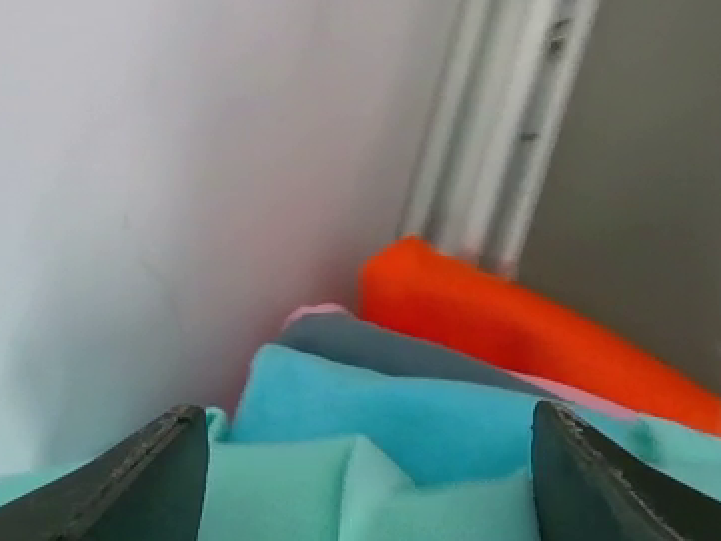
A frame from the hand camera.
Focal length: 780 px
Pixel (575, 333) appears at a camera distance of 9.7 in.
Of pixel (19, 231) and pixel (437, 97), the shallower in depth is pixel (19, 231).
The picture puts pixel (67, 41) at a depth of 7.5 in.
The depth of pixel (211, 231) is 10.0 in.
